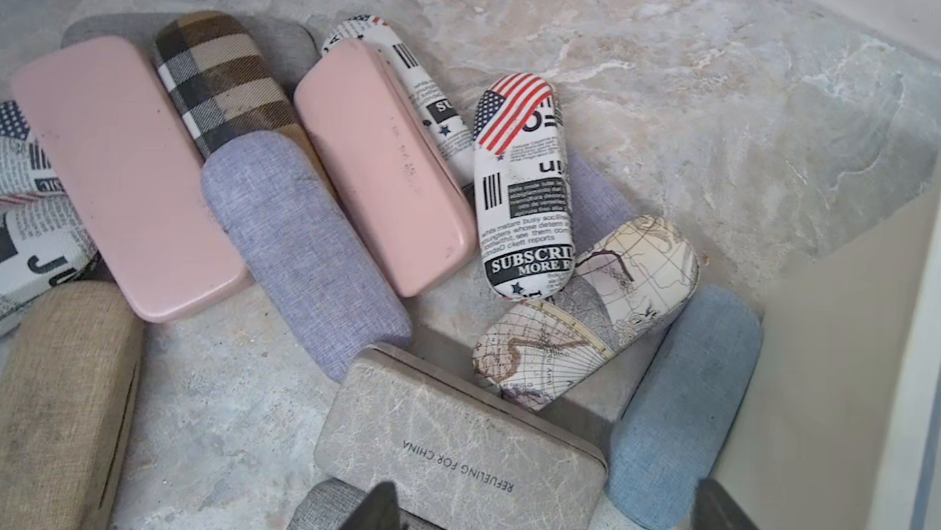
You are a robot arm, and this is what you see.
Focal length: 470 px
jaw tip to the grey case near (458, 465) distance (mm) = 190
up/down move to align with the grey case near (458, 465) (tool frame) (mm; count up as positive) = -139
